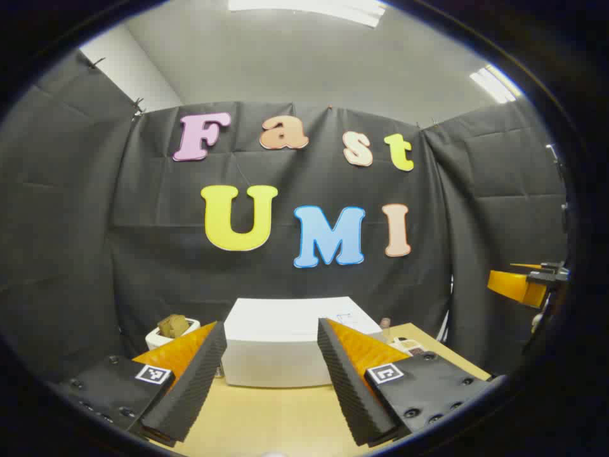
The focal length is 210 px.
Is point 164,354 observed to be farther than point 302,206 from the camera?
No

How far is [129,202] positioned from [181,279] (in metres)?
0.49

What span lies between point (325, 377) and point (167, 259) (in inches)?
31.69

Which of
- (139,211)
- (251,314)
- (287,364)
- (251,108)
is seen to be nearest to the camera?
(287,364)

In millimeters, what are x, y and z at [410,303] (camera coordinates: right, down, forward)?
(618, 465, 970)

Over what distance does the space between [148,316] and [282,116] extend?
139.7 cm

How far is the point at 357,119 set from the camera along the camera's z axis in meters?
1.09

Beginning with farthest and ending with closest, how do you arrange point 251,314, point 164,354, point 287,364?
point 251,314 > point 287,364 > point 164,354

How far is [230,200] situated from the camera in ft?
2.78

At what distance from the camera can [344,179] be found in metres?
1.00

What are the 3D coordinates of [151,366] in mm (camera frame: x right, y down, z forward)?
(-70, 78, 54)

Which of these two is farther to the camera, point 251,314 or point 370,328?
point 251,314

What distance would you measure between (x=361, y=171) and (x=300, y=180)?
1.173 ft

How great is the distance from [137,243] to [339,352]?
0.96 m

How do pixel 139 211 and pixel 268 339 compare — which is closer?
pixel 268 339

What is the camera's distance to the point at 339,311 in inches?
23.30

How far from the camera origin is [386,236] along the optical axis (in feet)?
3.29

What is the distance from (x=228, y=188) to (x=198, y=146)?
1.117 ft

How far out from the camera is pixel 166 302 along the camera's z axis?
69.8 centimetres

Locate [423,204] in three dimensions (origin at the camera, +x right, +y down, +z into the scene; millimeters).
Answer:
(745, -170, 1097)

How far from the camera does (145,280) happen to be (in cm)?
67.3

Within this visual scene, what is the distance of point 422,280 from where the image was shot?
995 millimetres

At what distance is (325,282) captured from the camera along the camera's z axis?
90.5cm
